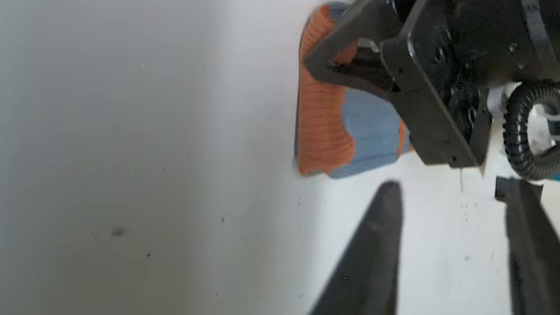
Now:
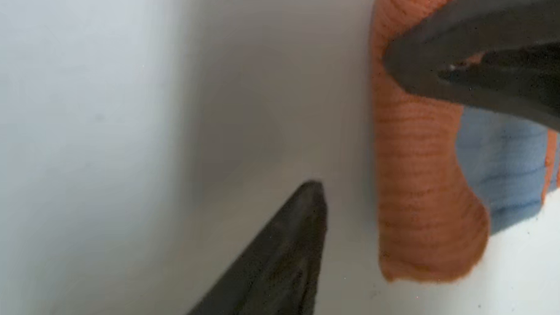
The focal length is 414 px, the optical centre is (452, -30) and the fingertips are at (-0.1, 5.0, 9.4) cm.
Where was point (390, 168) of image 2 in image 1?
[305, 114]
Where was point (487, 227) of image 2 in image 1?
[353, 148]
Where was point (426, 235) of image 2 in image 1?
[319, 145]
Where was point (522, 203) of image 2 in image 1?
[386, 149]
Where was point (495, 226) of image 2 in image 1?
[369, 157]
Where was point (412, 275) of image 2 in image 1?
[311, 164]
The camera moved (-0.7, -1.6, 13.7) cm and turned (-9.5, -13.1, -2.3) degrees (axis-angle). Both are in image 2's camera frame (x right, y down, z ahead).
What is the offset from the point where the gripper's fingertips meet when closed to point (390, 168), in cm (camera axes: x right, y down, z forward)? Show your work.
Same point in image 1: (305, 114)
Lens distortion: small
With the camera's turn undone = (305, 114) rotated by (9.5, 13.1, 2.3) degrees = (405, 31)
Parallax in y = 31 - 168 = -137 px
Pixels from centre = 31 - (-30) = 61 px
Depth = (focal length * move down - pixels from centre * move ahead) / parallax = (414 * (-1.6) - 61 * 13.7) / (-137) = (-662.4 - 835.7) / (-137) = -1498.1 / (-137) = 10.9 cm
Right of the camera ≈ -1.6 cm
Down from the camera ≈ 4.9 cm
Offset = (right, down, depth) - fingertips = (-1.6, 4.9, 10.9) - (-0.1, 5.0, 9.4) = (-1.5, -0.1, 1.5) cm
Between the fingers? maybe
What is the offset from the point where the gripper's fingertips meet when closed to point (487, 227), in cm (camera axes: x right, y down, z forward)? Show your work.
Same point in image 1: (353, 148)
Lens distortion: small
With the camera's turn undone = (353, 148) rotated by (9.5, 13.1, 2.3) degrees = (447, 66)
Parallax in y = 66 - 227 = -161 px
Pixels from centre = 66 - (-30) = 96 px
Depth = (focal length * move down - pixels from centre * move ahead) / parallax = (414 * (-1.6) - 96 * 13.7) / (-161) = (-662.4 - 1315.2) / (-161) = -1977.6 / (-161) = 12.3 cm
Right of the camera ≈ 1.0 cm
Down from the camera ≈ 7.2 cm
Offset = (right, down, depth) - fingertips = (1.0, 7.2, 12.3) - (-0.1, 5.0, 9.4) = (1.1, 2.2, 2.9) cm
Between the fingers? no
